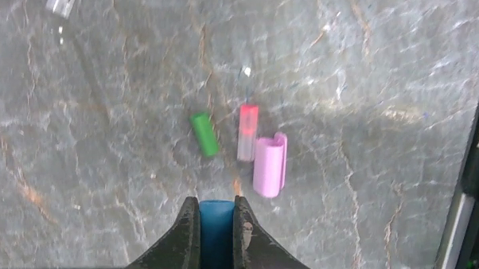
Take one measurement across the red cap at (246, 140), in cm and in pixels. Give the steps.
Real span ≈ 4.1 cm
Endpoints: (245, 161), (249, 104)
Span in the image = √((249 - 245)² + (161 - 104)²) = 57 px
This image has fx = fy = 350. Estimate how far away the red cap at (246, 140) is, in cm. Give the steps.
Distance from the camera = focal length × real span / span in the image = 350 × 4.1 / 57 = 25.2 cm
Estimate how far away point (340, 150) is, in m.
0.252
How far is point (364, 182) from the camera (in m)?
0.259
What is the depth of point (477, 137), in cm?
24.3
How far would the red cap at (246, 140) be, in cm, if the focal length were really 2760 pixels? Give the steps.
Distance from the camera = focal length × real span / span in the image = 2760 × 4.1 / 57 = 198.5 cm
